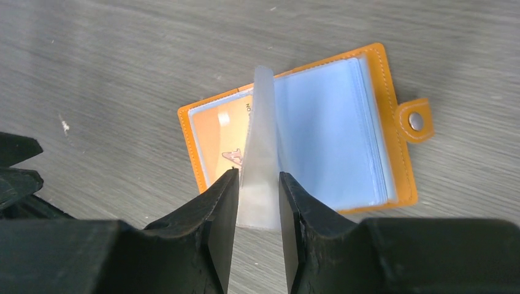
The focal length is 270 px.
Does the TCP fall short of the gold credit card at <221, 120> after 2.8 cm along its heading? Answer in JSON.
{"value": true}
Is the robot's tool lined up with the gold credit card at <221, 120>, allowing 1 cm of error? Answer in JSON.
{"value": false}
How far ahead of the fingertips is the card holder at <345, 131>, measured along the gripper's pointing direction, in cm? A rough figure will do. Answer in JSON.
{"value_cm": 3}
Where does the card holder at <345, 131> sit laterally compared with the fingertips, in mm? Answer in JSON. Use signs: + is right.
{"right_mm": 56}
